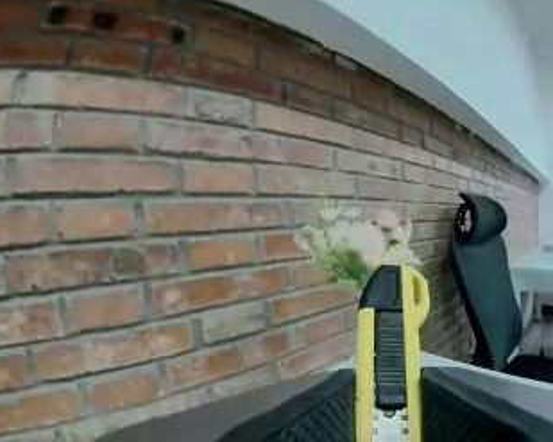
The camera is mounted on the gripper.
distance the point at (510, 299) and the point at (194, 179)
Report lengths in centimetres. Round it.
Approx. 107 cm
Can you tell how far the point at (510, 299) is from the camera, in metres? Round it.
Approx. 0.72 m
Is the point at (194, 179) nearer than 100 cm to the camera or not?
Yes
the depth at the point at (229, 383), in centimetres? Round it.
Approx. 43 cm
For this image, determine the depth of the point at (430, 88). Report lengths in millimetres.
Approx. 598 mm
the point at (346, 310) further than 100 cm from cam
No
